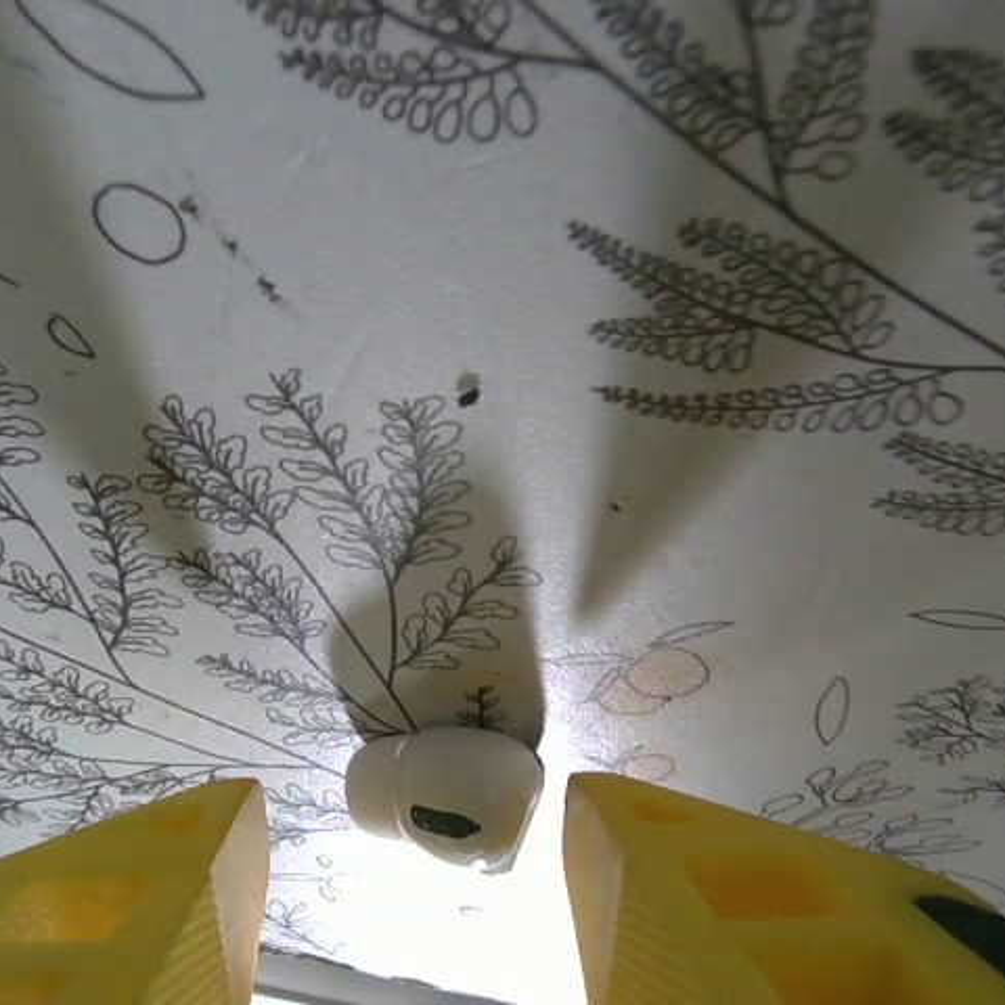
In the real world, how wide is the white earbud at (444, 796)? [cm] The white earbud at (444, 796) has a width of 1.5 cm.
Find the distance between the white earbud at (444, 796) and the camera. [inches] From the lens, the white earbud at (444, 796) is about 3.7 in away.
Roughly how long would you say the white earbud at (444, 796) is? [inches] The overall length of the white earbud at (444, 796) works out to 0.9 in.
